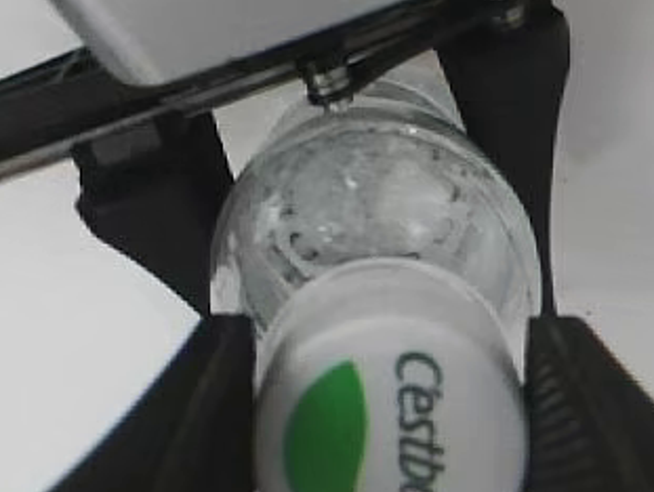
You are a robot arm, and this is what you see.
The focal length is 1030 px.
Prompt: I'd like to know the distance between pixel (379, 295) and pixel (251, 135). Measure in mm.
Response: 175 mm

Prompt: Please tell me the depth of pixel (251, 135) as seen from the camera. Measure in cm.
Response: 29 cm

